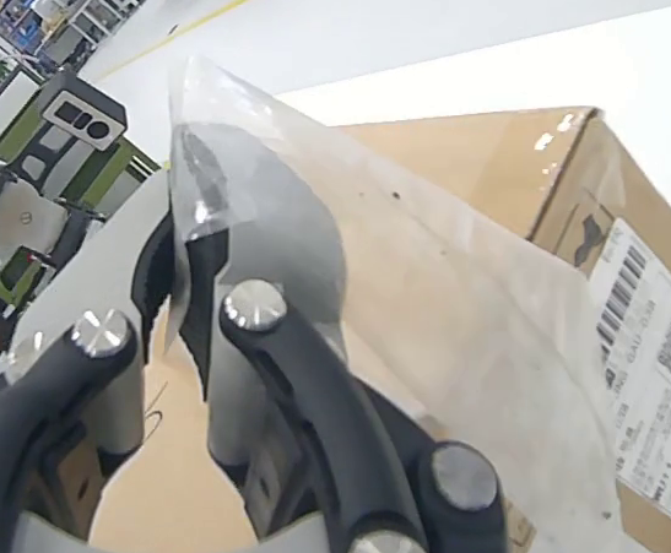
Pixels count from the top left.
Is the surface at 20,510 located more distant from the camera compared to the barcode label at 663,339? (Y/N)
N

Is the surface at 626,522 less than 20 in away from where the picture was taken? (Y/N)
Y

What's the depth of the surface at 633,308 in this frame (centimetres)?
Approximately 23.7 cm.

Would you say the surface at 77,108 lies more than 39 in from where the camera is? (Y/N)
N

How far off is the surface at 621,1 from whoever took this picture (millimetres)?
1413 mm.

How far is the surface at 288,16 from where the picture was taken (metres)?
Estimated at 2.604 m.

